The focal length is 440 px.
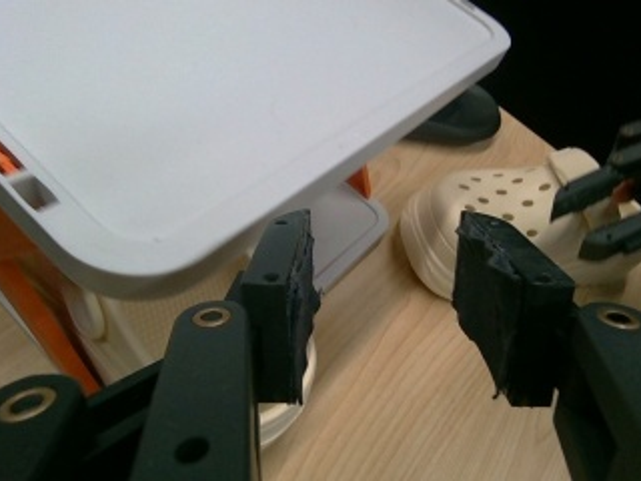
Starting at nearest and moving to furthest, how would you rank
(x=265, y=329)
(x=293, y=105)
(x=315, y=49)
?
(x=265, y=329)
(x=293, y=105)
(x=315, y=49)

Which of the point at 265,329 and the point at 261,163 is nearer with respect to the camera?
the point at 265,329

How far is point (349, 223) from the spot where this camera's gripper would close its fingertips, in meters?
0.228

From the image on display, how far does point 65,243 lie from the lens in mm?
94

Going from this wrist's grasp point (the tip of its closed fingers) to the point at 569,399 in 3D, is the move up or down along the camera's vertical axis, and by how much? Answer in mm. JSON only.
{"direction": "down", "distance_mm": 25}

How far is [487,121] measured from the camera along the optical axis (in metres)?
0.468

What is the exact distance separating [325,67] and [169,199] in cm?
8.8

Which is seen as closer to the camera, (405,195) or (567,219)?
(567,219)

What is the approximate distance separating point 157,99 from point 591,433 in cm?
13.3

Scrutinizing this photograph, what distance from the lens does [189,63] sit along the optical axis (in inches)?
5.69

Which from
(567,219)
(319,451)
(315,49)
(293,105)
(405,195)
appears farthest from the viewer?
(405,195)

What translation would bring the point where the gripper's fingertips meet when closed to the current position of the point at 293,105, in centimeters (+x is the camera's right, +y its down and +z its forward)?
(-2.5, -4.8, 3.6)

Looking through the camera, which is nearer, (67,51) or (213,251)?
(213,251)

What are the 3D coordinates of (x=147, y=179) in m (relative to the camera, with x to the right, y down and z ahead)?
(-0.044, -0.016, 0.112)

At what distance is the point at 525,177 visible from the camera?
0.337 m

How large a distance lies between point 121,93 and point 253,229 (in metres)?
0.058

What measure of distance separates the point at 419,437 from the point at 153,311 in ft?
0.578

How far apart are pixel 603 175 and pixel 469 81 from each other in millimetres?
113

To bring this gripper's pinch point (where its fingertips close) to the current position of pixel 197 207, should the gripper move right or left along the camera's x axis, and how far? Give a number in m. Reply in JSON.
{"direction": "left", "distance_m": 0.047}

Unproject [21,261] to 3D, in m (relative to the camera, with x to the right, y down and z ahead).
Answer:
(-0.122, 0.009, 0.182)

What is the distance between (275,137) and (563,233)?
0.849ft

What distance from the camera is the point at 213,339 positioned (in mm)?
68

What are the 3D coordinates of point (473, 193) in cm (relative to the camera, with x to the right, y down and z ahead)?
(11.4, -3.5, 31.8)

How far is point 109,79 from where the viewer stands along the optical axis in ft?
0.426

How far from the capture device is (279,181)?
0.123 meters

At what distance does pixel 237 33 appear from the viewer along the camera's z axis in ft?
0.530

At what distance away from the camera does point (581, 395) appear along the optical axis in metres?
0.068
